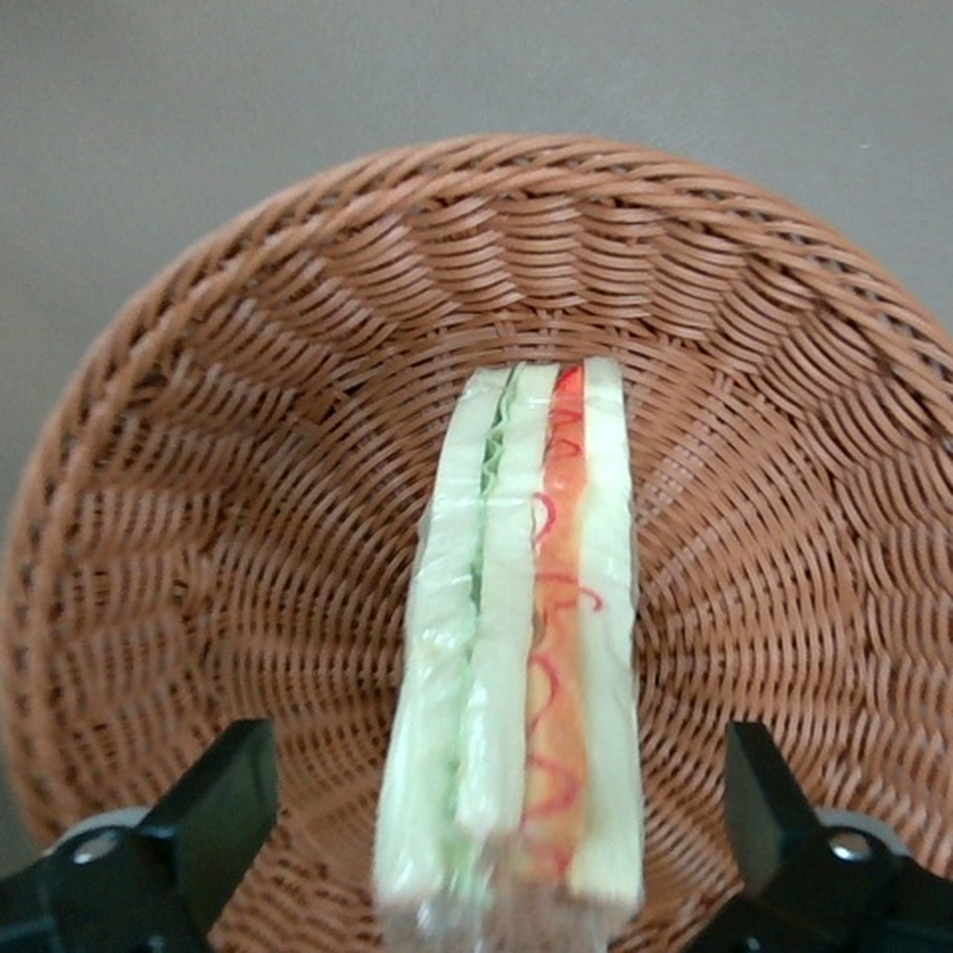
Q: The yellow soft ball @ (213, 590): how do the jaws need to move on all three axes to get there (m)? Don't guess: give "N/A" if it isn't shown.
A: N/A
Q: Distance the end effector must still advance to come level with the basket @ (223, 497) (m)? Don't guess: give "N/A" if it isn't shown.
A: 0.091m
